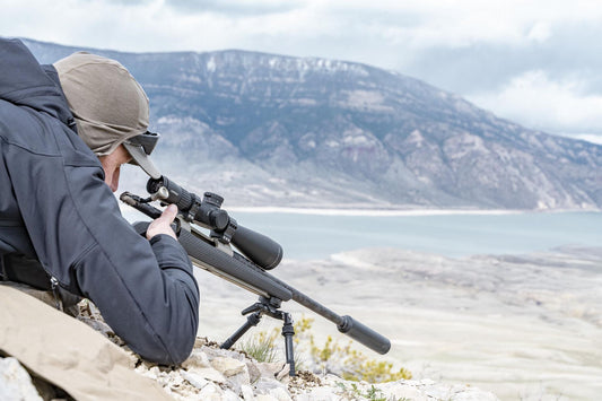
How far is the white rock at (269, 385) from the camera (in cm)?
250.1
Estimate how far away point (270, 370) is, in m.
2.873
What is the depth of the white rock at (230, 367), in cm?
226.0
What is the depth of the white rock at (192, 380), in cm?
192.2
